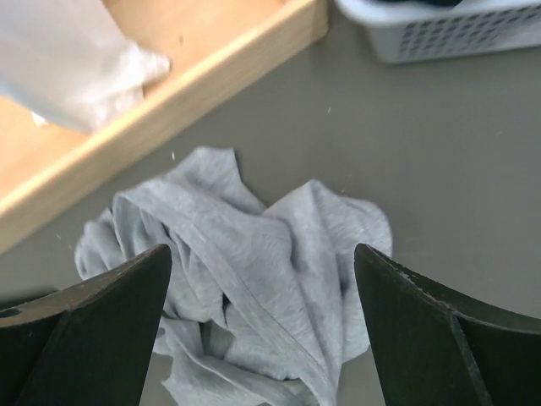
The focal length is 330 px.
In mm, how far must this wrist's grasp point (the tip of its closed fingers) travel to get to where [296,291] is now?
78

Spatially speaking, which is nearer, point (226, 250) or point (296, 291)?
point (296, 291)

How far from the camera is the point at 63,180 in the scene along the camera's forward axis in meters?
0.326

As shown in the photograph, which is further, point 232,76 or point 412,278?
point 232,76

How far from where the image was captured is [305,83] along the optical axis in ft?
1.101

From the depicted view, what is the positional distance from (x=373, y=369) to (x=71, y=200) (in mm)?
341

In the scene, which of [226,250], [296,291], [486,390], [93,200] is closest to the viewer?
[486,390]

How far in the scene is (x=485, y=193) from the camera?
272 millimetres

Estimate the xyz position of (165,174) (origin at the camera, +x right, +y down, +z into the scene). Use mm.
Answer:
(-109, -32, 342)

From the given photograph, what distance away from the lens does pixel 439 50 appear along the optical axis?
28.6 cm

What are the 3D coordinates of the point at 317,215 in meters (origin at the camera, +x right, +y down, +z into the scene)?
(0.033, 0.007, 0.233)

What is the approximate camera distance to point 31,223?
355 millimetres

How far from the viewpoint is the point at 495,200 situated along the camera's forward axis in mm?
269

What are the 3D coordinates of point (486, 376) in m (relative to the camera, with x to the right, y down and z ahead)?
(0.040, 0.032, 0.061)

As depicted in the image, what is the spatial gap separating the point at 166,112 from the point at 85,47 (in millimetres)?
97

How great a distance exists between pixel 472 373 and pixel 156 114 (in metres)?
0.319

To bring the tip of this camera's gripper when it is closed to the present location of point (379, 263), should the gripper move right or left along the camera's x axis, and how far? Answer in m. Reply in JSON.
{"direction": "right", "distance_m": 0.042}

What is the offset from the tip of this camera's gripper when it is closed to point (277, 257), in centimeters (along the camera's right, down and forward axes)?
(0.9, 1.5, 7.7)

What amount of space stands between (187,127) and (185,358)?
0.748 feet

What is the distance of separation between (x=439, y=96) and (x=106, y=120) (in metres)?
0.330

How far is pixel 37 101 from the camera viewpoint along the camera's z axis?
26.7 centimetres

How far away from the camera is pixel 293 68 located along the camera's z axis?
0.343 meters

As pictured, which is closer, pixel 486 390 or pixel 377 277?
pixel 486 390

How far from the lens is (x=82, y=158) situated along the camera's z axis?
0.316 m

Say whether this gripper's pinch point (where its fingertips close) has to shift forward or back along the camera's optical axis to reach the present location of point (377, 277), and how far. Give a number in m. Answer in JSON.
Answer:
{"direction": "back", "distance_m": 0.031}

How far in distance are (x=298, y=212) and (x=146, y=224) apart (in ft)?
0.452

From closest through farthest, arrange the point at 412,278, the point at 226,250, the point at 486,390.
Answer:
the point at 486,390 < the point at 412,278 < the point at 226,250
